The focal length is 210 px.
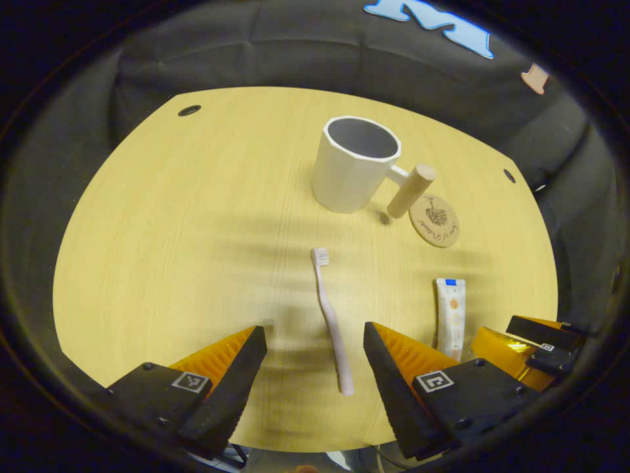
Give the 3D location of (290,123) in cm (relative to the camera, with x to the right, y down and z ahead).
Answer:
(-4.4, -23.8, 33.1)

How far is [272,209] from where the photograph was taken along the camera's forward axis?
24.3cm

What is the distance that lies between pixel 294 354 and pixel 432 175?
0.24 m

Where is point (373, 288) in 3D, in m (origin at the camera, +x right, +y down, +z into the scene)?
(0.065, 0.065, 0.220)

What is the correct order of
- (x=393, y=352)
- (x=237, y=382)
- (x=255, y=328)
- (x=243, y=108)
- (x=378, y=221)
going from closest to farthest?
(x=237, y=382)
(x=393, y=352)
(x=255, y=328)
(x=378, y=221)
(x=243, y=108)

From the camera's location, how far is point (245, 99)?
14.50 inches

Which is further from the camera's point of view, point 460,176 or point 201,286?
point 460,176

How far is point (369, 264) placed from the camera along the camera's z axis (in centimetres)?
23.3

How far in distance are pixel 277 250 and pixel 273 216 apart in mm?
48

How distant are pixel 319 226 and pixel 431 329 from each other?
0.20 m

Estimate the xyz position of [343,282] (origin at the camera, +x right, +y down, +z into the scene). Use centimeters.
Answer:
(3.1, 5.7, 21.8)

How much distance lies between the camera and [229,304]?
0.608 ft

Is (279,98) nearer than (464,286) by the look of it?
No

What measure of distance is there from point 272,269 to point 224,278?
0.05m

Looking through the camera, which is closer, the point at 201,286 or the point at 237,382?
the point at 237,382

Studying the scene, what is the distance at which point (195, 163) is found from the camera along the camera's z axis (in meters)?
0.26

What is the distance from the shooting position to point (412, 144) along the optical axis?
0.36 m

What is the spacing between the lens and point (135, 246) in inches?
7.51

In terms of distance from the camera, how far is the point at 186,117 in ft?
1.05

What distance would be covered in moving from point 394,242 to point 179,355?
11.63 inches

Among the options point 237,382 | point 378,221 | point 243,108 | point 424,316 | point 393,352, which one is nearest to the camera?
point 237,382

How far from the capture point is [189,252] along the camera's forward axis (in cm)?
20.1
